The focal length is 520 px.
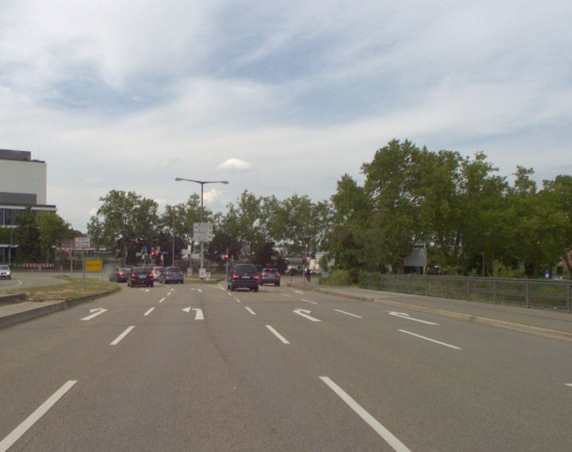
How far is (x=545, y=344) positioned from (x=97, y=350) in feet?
29.4

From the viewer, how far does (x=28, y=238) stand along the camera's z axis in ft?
242

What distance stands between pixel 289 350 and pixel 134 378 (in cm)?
327

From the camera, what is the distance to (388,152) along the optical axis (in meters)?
81.7

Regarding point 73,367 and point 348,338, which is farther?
point 348,338

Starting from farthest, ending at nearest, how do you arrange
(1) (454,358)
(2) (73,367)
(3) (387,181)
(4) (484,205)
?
(4) (484,205), (3) (387,181), (1) (454,358), (2) (73,367)

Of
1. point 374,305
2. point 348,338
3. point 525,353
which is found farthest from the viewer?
point 374,305

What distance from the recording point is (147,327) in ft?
38.8

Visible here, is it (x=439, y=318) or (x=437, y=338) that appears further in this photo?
(x=439, y=318)

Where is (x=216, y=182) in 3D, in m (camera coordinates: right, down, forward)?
(-7.38, -4.36, 52.86)

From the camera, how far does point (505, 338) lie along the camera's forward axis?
12.3 metres

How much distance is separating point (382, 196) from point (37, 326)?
71.0 metres

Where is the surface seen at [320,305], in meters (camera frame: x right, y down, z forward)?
(1.19, 3.12, 20.89)

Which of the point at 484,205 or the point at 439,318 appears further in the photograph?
the point at 484,205

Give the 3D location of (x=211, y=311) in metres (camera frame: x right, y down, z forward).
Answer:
(-2.44, 2.69, 16.20)

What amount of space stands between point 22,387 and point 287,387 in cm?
321

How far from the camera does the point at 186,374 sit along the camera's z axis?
6.85 meters

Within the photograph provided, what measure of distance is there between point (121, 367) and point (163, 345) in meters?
2.22

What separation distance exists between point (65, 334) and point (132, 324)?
2.29 meters

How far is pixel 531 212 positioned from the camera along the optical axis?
8810cm

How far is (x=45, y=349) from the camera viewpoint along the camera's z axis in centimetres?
844

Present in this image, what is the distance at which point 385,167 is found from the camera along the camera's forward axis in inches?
3164

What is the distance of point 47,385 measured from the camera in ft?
19.5
